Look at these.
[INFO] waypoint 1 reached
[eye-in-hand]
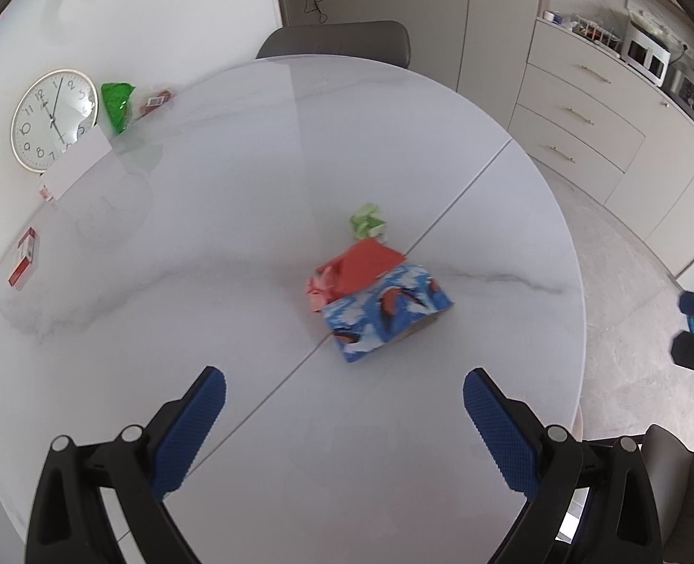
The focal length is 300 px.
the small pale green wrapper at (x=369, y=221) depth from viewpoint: 28 cm
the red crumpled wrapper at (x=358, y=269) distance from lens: 22 cm
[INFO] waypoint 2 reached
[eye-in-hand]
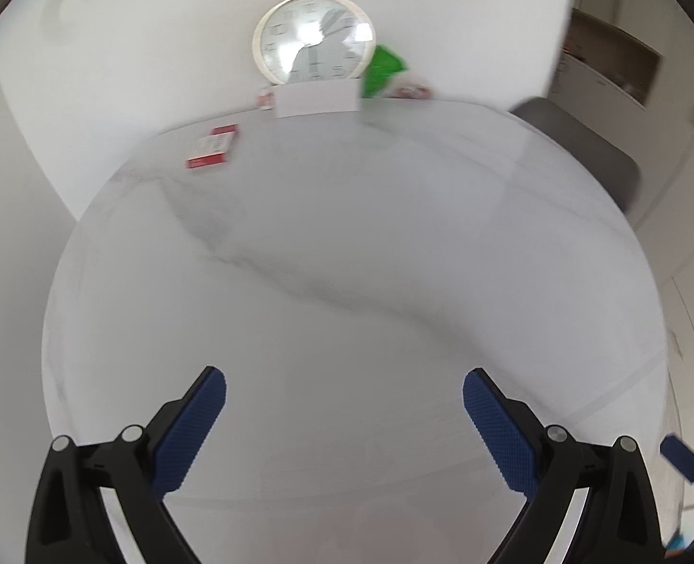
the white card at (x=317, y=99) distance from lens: 57 cm
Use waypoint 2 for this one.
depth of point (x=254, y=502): 22 cm
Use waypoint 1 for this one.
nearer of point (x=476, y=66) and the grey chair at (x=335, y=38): the grey chair at (x=335, y=38)
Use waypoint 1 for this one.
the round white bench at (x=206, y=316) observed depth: 26 cm
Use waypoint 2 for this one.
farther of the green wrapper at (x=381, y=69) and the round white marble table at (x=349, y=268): the green wrapper
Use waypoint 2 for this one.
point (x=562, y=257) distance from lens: 39 cm
